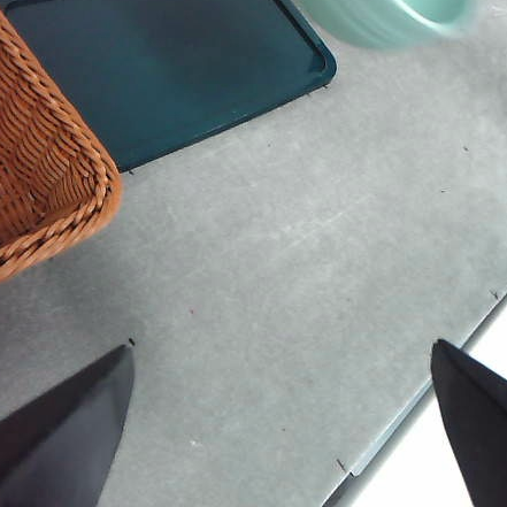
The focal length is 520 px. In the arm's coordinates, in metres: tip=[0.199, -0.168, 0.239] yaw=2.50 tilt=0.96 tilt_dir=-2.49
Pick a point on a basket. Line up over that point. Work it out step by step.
Basket: at (37, 178)
Going straight down, the gripper lands at: (150, 473)
Offset right in the picture ≈ -0.094 m
Offset up in the picture ≈ 0.157 m
Picture right, in the arm's axes = (cos(yaw), sin(yaw)) = (cos(2.50), sin(2.50)) = (-0.801, 0.598)
Picture up, in the arm's axes = (-sin(yaw), cos(yaw)) = (-0.598, -0.801)
Move = offset right × picture right + offset up × picture up = -0.094 × (-0.801, 0.598) + 0.157 × (-0.598, -0.801) = (-0.019, -0.182) m
Goal = tip + move = (0.199, -0.168) + (-0.019, -0.182) = (0.180, -0.350) m
Length of the move = √((-0.019)² + (-0.182)²) = 0.183 m
Lined up before the move (within 0.02 m)? 0.183 ≥ 0.02, so no
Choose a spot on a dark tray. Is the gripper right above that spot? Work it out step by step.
Dark tray: at (169, 53)
Going straight down, the gripper lands at: (150, 473)
Offset right in the picture ≈ -0.027 m (as if seen from straight overhead; perspective puts the point's pixel right of the landing spot)
Offset up in the picture ≈ 0.312 m
Picture right, in the arm's axes = (cos(yaw), sin(yaw)) = (cos(2.50), sin(2.50)) = (-0.801, 0.598)
Picture up, in the arm's axes = (-sin(yaw), cos(yaw)) = (-0.598, -0.801)
Move = offset right × picture right + offset up × picture up = -0.027 × (-0.801, 0.598) + 0.312 × (-0.598, -0.801) = (-0.165, -0.266) m
Goal = tip + move = (0.199, -0.168) + (-0.165, -0.266) = (0.034, -0.434) m
Length of the move = √((-0.165)² + (-0.266)²) = 0.313 m
Lined up (within 0.02 m)? 0.313 ≥ 0.02, so no
